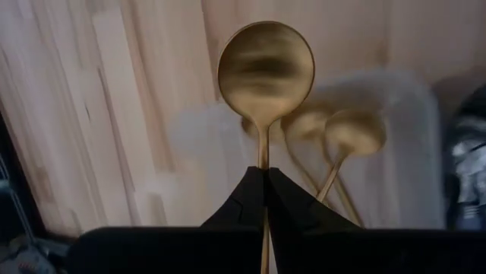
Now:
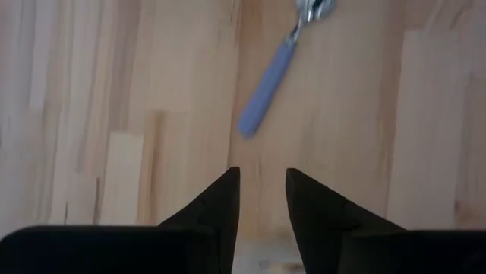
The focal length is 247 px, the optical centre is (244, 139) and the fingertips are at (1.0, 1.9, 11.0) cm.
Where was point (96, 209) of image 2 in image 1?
[106, 95]
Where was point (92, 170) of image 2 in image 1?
[91, 63]
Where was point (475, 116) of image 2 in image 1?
out of view
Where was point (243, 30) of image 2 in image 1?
out of view
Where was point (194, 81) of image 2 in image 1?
out of view
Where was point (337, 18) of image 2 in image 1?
out of view
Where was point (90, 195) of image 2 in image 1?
[98, 85]
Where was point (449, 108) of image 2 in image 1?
out of view
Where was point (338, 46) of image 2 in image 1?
out of view
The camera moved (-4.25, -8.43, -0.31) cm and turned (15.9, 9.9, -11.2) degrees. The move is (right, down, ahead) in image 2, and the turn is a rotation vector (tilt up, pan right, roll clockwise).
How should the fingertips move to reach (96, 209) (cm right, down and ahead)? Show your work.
Same point in image 1: (106, 95)
Lens distortion: small
With the camera's turn undone = (106, 95) rotated by (-15.9, -9.9, 11.2) degrees = (54, 130)
Shift in y = 130 - 209 = -79 px
Pixels from centre = 130 - 139 = -9 px
Depth = (focal length × move down - pixels from centre × move ahead) / shift = (247 × (-8.43) - (-9) × (-0.31)) / (-79) = (-2082.21 - 2.79) / (-79) = -2085 / (-79) = 26.4 cm
Right of the camera ≈ -16.0 cm
Down from the camera ≈ 7.6 cm
From the fingertips = (right, down, depth) - fingertips = (-16.0, 7.6, 26.4) - (1.0, 1.9, 11.0) = (-17.0, 5.7, 15.4) cm
Would the fingertips close on that exact spot? no
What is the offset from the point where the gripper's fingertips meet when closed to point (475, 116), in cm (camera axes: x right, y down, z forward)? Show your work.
Same point in image 1: out of view, so can't triangulate
Depth by eye ≈ 19.3 cm
Right of the camera ≈ 18.3 cm
Down from the camera ≈ -1.8 cm
From the fingertips = (right, down, depth) - fingertips = (18.3, -1.8, 19.3) - (1.0, 1.9, 11.0) = (17.3, -3.7, 8.3) cm
Would the fingertips close on that exact spot? no
